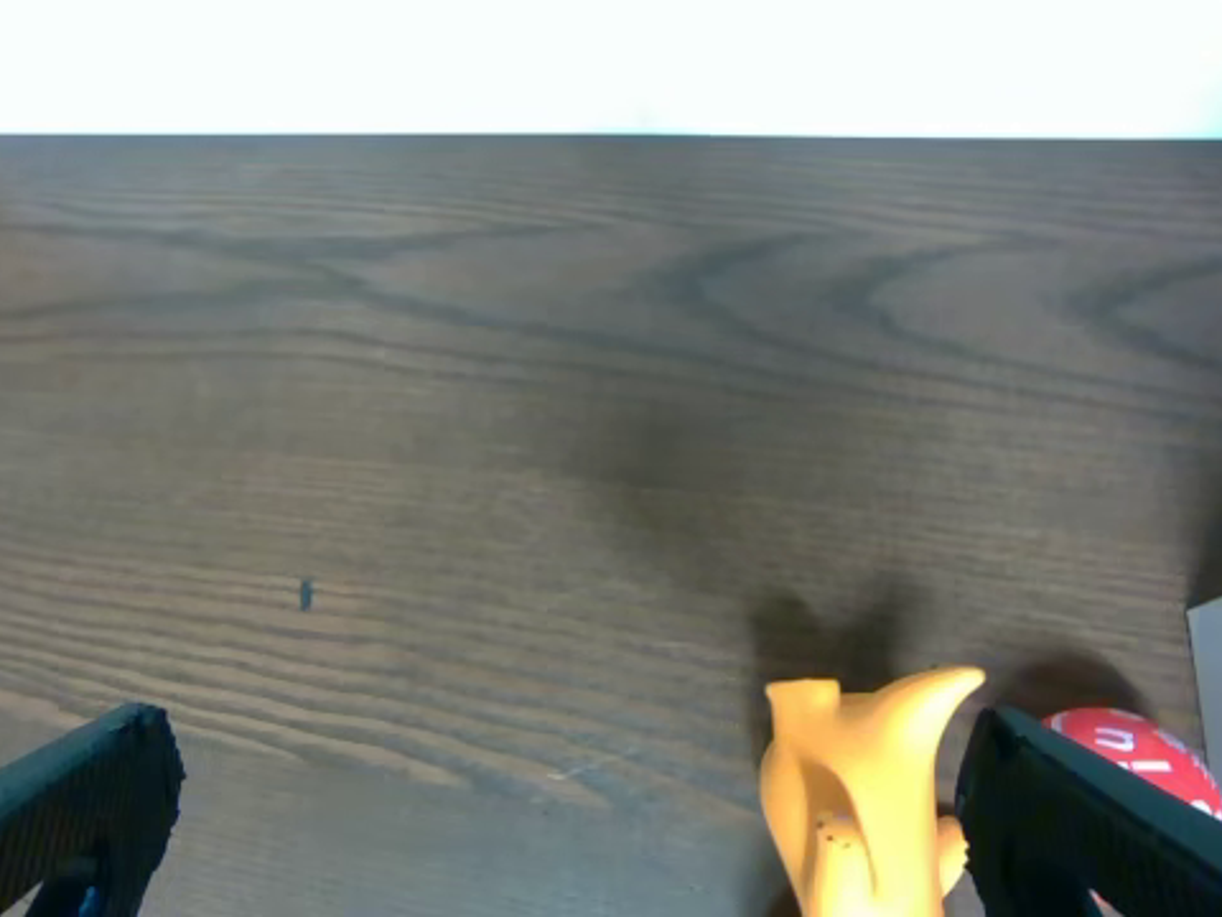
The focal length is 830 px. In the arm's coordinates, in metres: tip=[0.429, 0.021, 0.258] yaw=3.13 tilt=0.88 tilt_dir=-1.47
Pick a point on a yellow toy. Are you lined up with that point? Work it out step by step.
Yellow toy: at (869, 780)
Where the gripper would land if it went straight down: (629, 806)
Error right in the image ≈ 0.081 m
Error up in the image ≈ 0.007 m
Image right, in the arm's axes = (cos(yaw), sin(yaw)) = (cos(3.13), sin(3.13)) = (-1.000, 0.012)
Image up, in the arm's axes = (-sin(yaw), cos(yaw)) = (-0.012, -1.000)
Move = error right * image right + error up * image up = 0.081 * (-1.000, 0.012) + 0.007 * (-0.012, -1.000) = (-0.081, -0.006) m
Goal = tip + move = (0.429, 0.021) + (-0.081, -0.006) = (0.348, 0.015) m
Length of the move = sqrt((-0.081)^2 + (-0.006)^2) = 0.081 m
Lined up (within 0.02 m)? 0.081 >= 0.02, so no
